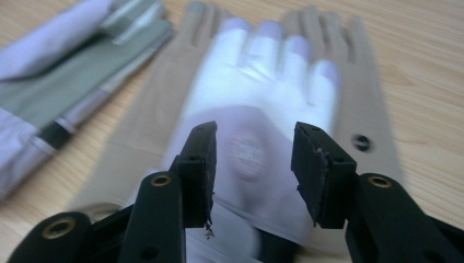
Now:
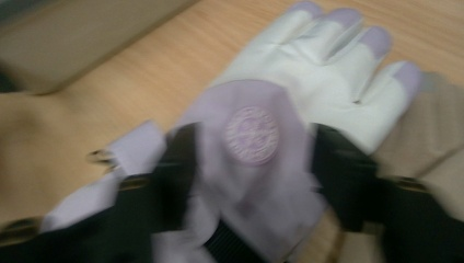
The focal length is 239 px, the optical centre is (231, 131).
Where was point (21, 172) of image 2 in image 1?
out of view
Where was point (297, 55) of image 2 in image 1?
moved
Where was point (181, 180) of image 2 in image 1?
on the gripper
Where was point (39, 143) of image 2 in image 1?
out of view
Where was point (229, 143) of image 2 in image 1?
moved
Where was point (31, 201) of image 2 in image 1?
out of view
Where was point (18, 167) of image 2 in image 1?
out of view
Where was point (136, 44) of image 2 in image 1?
out of view
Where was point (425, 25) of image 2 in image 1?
out of view
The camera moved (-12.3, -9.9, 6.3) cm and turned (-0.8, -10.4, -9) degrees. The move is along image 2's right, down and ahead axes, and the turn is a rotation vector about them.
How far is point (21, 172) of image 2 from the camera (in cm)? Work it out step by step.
In image 1: out of view, so can't triangulate
Depth by eye ≈ 19.7 cm
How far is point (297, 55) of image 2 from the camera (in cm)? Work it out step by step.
In image 1: it moved, so can't triangulate
Depth by eye ≈ 12.8 cm
